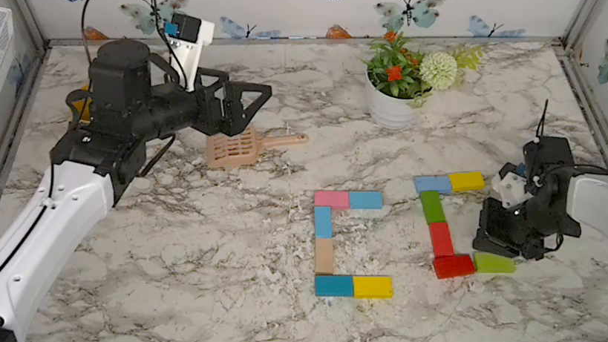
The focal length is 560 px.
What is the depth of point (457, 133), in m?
1.084
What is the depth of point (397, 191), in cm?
99.6
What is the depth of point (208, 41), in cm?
69.9
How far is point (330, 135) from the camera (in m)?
1.082
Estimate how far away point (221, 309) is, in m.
0.868
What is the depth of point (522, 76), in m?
1.178
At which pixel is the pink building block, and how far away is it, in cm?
(338, 200), 97.9 cm
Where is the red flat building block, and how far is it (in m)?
(442, 243), 0.936 m
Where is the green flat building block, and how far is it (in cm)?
(433, 207), 98.8 cm
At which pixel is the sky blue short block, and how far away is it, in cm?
(358, 200), 98.4 cm
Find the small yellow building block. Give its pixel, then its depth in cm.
(362, 287), 88.2 cm
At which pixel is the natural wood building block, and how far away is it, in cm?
(324, 249), 92.1 cm
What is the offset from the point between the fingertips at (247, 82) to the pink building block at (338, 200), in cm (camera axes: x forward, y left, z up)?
20.6, -14.7, -20.2
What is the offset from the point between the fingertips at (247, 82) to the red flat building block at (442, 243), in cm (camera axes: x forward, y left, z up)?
16.3, -31.8, -26.6
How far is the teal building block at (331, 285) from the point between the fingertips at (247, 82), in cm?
36.4
